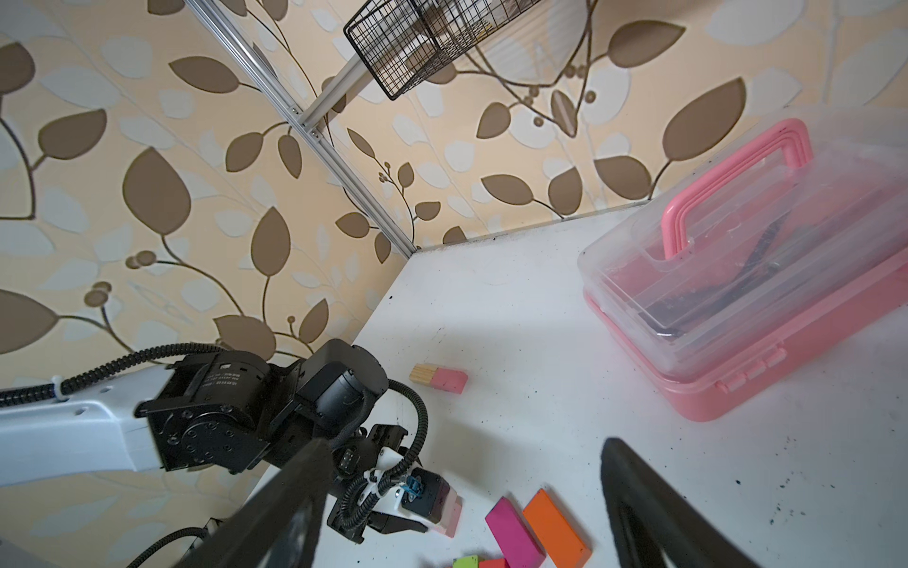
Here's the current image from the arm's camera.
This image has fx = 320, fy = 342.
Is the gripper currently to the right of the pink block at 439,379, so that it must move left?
Yep.

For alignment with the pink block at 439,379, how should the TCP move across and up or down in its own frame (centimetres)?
Go 4.0 cm left and 28.1 cm down.

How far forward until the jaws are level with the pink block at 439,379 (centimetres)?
33.3 cm from the fingertips.

